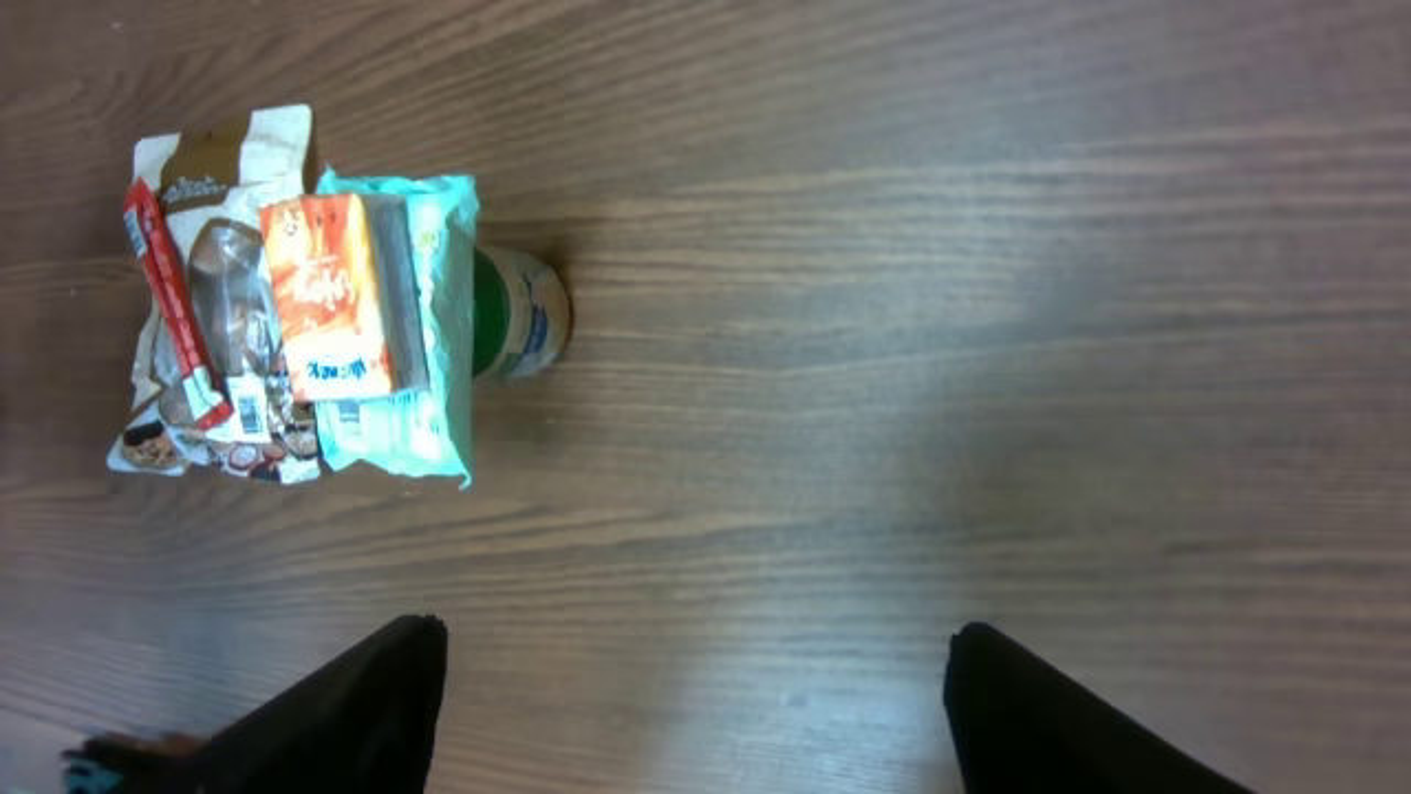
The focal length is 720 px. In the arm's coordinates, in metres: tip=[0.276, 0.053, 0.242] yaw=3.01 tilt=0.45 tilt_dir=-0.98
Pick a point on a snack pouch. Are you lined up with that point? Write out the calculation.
Snack pouch: pixel (404, 431)
Where the gripper would land: (869, 420)
Error right in the picture ≈ -0.180 m
Error up in the picture ≈ 0.000 m
Picture right, in the arm's axes = (cos(yaw), sin(yaw)) = (cos(3.01), sin(3.01)) = (-0.991, 0.131)
Picture up, in the arm's axes = (-sin(yaw), cos(yaw)) = (-0.131, -0.991)
Move = error right · picture right + error up · picture up = -0.180 · (-0.991, 0.131) + 0.000 · (-0.131, -0.991) = (0.178, -0.024) m
New position = tip + move = (0.276, 0.053) + (0.178, -0.024) = (0.454, 0.029) m
Distance to move = √(0.178² + (-0.024)²) = 0.180 m
Lined up (within 0.02 m)? 0.180 ≥ 0.02, so no
